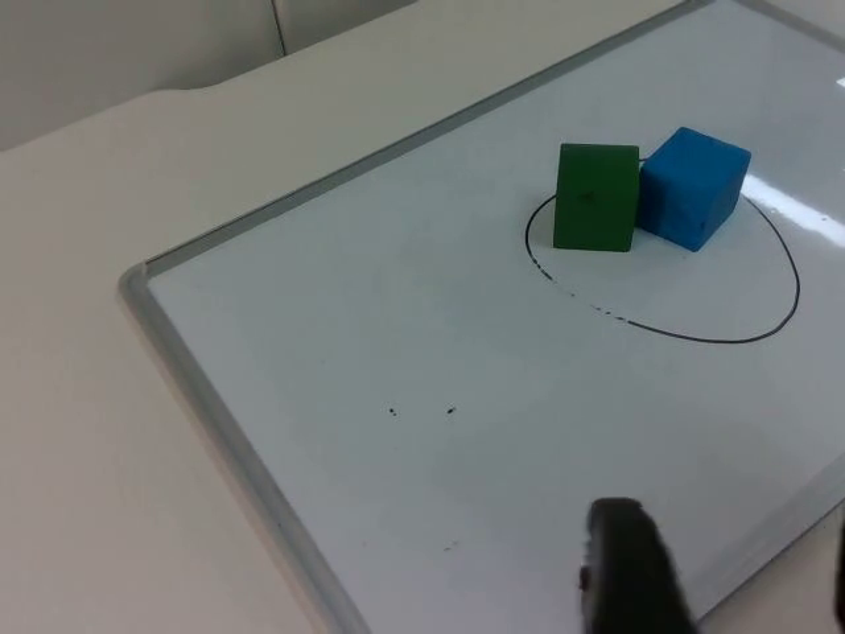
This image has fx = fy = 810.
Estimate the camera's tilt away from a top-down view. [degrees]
around 42 degrees

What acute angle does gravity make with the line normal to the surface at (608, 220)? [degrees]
around 89 degrees

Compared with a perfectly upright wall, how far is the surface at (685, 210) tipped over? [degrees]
around 1 degree

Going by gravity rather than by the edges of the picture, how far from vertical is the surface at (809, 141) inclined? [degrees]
around 90 degrees

